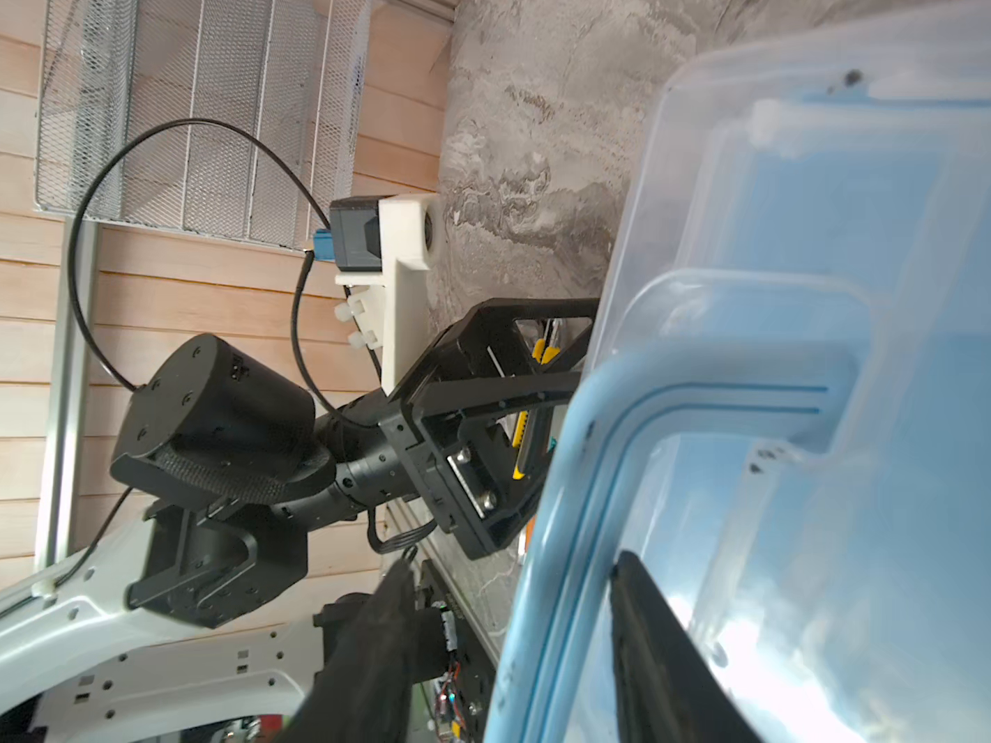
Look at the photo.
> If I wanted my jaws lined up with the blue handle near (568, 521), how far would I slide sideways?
right by 1.3cm
